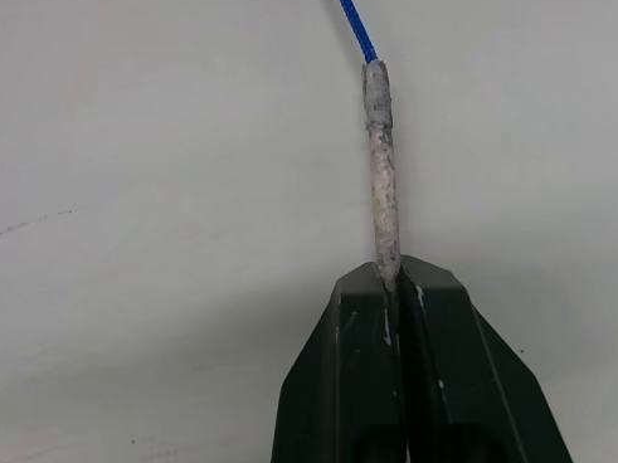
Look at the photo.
depth of the surface at (155, 215)
Tell me briefly. Answer: Estimated at 10.4 cm.
I'd like the distance from the camera to the surface at (168, 200). Tell me briefly. Answer: Approximately 10.4 cm.
what's the real distance the surface at (155, 215) to the surface at (321, 43)
Answer in a sentence. Answer: It's about 5.2 cm.
The surface at (384, 88) is how far from the camera? Tell me briefly. Answer: Approximately 9.9 cm.
What is the direct line distance between the surface at (492, 224) and the surface at (384, 88)? Tell me briefly. Answer: 3.7 cm
The surface at (509, 258) — depth? Tell me briefly. Answer: Somewhere near 10.3 cm.
Where along the depth axis is the surface at (492, 224), counting from the camera? Tell me briefly. Answer: Approximately 10.5 cm.
